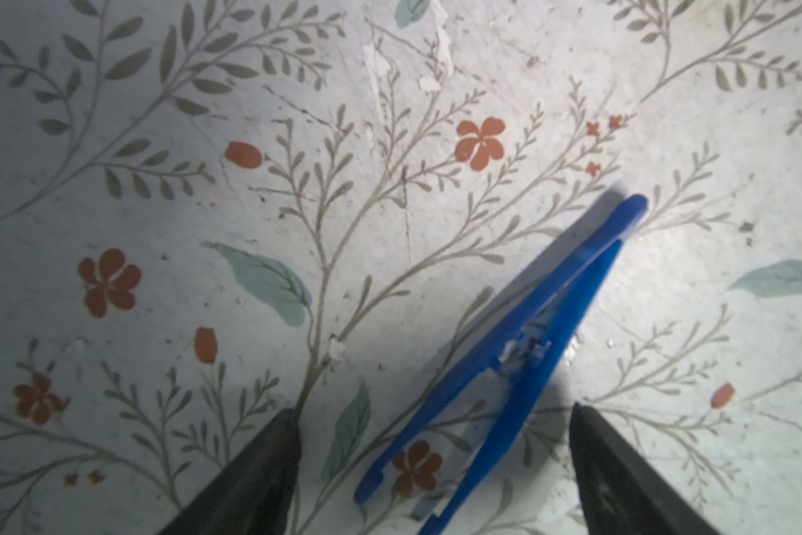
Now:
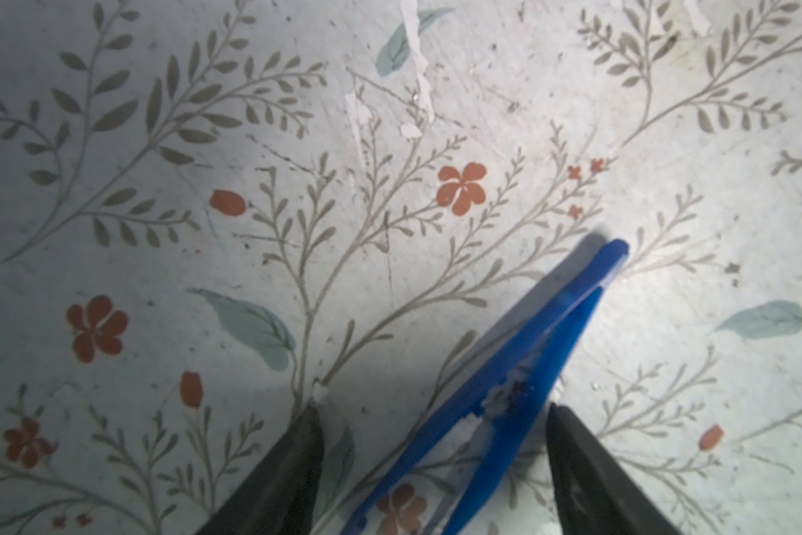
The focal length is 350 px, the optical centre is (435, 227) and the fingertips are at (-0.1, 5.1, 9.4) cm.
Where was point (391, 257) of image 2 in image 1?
[408, 212]
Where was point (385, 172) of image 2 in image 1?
[403, 125]
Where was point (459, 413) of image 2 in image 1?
[475, 370]
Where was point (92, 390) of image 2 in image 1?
[104, 345]
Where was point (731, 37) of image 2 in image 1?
out of view
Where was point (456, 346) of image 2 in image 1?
[473, 303]
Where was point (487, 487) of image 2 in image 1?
[502, 444]
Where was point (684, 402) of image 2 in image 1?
[697, 360]
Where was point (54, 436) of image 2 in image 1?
[66, 392]
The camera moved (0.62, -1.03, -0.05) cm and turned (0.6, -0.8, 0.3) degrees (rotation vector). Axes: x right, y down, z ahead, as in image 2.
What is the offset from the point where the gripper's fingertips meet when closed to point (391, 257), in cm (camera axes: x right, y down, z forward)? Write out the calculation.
Same point in image 1: (408, 212)
Lens distortion: small, but non-square pixels can throw off triangulation
Estimated depth: about 9.6 cm
Right of the camera = (x - centre x) * depth / focal length = (391 - 435) * 9.6 / 350 = -1.2 cm
Down from the camera = (y - centre y) * depth / focal length = (257 - 227) * 9.6 / 350 = 0.8 cm
Offset = (right, down, depth) - fingertips = (-1.2, 0.8, 9.6) - (-0.1, 5.1, 9.4) = (-1.1, -4.3, 0.2) cm
Between the fingers? no
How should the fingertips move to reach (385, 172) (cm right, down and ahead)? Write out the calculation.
Same point in image 1: (403, 125)
Lens distortion: small, but non-square pixels can throw off triangulation
Estimated depth: about 9.4 cm
Right of the camera = (x - centre x) * depth / focal length = (385 - 435) * 9.4 / 350 = -1.3 cm
Down from the camera = (y - centre y) * depth / focal length = (172 - 227) * 9.4 / 350 = -1.5 cm
Offset = (right, down, depth) - fingertips = (-1.3, -1.5, 9.4) - (-0.1, 5.1, 9.4) = (-1.2, -6.6, 0.0) cm
Between the fingers? no
